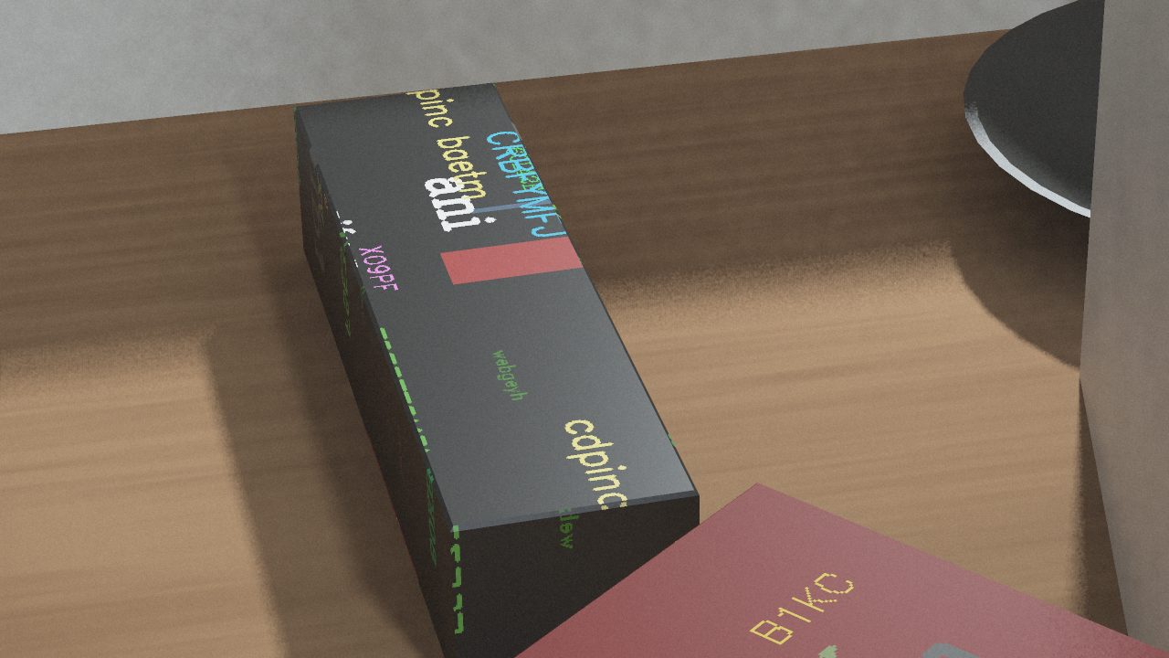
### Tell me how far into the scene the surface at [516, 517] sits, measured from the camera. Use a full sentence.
The range from the camera to the surface at [516, 517] is 0.592 meters.

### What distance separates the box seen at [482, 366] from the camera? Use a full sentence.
The estimated depth of the box seen at [482, 366] from the camera is 0.638 meters.

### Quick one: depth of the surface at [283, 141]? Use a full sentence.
The estimated depth of the surface at [283, 141] from the camera is 0.811 meters.

